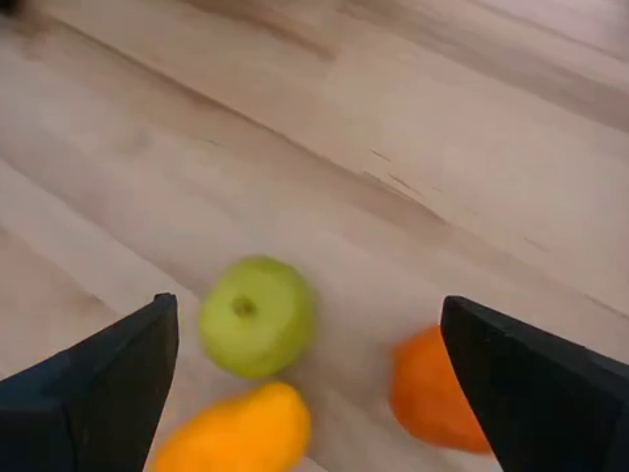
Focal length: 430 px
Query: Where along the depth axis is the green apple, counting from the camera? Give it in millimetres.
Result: 247 millimeters
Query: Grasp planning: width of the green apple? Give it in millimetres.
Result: 66 millimeters
